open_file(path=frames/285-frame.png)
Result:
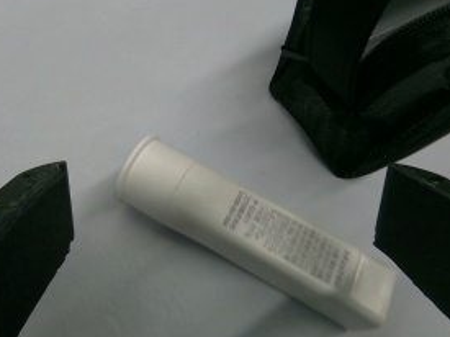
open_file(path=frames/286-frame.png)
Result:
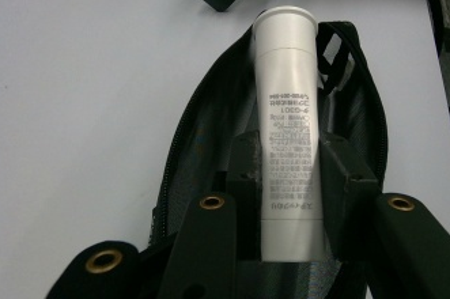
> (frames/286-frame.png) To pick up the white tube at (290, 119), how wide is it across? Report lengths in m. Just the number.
0.020
